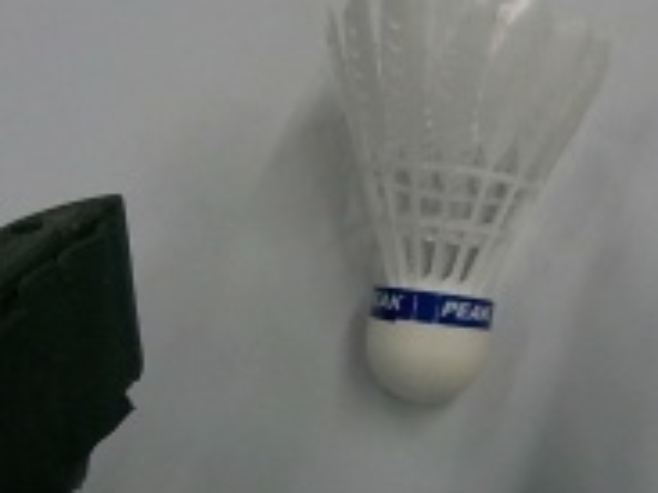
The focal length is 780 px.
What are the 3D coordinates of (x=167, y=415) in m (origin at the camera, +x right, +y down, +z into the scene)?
(-0.035, 0.037, 0.183)

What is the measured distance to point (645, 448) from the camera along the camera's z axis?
164 millimetres

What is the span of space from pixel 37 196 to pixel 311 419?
9.1cm

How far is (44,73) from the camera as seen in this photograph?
222mm

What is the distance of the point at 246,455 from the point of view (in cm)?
17.7

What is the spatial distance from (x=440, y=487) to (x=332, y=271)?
5.5cm

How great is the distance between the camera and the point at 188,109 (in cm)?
21.2

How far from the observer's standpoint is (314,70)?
211mm

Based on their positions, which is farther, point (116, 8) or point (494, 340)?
point (116, 8)

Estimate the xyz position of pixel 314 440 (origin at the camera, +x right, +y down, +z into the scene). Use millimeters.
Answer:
(-2, 42, 176)

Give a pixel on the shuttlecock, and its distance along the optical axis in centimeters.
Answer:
(458,188), 15.3 centimeters

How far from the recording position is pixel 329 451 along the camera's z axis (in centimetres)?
17.5

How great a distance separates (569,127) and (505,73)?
0.073 ft

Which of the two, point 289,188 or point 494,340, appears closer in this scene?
point 494,340

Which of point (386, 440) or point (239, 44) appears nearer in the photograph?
point (386, 440)

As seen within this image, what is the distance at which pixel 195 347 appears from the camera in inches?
7.39

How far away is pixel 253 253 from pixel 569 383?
0.081m

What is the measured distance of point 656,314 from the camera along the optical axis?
17.3cm
